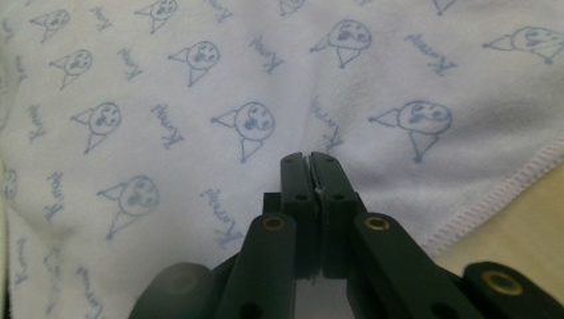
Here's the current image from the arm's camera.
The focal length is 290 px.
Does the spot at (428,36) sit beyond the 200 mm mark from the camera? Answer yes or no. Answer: no
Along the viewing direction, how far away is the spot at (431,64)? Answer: 12.7 cm
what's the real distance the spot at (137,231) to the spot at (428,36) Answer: 15.9 cm
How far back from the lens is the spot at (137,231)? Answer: 12.3 cm
